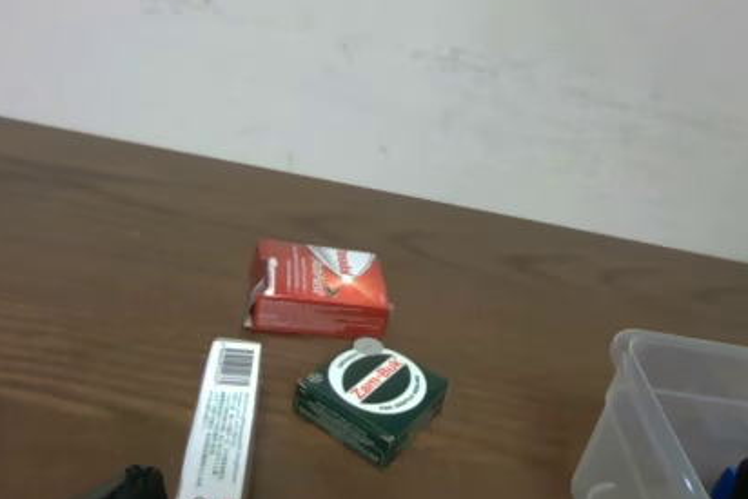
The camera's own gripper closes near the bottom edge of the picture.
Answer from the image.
Relative to the jaws, the side-to-side position of the white Panadol box @ 215,474 is 3.3 in to the left.
With respect to the gripper tips, the lateral displacement of the dark green box @ 371,398 is 1.4 in to the left.
Relative to the end effector, the red box @ 318,285 falls on the left.
The dark green box @ 371,398 appears at a camera distance of 12.6 in.
Measured from the camera, the red box @ 318,285 is 15.2 in away.
